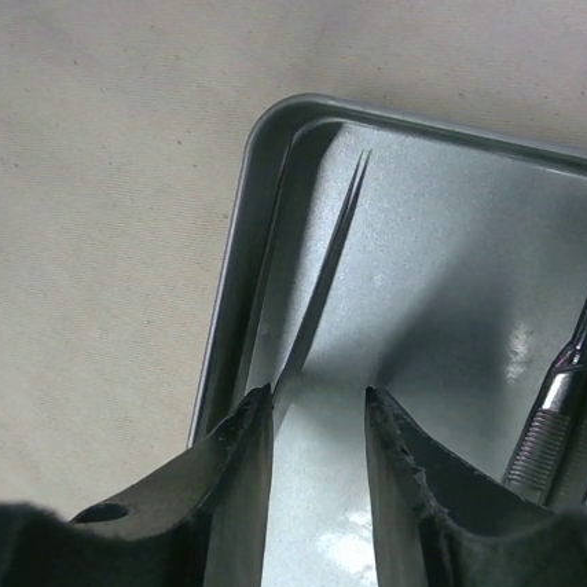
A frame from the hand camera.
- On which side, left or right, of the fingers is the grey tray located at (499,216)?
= right
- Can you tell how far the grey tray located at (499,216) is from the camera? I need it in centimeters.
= 14
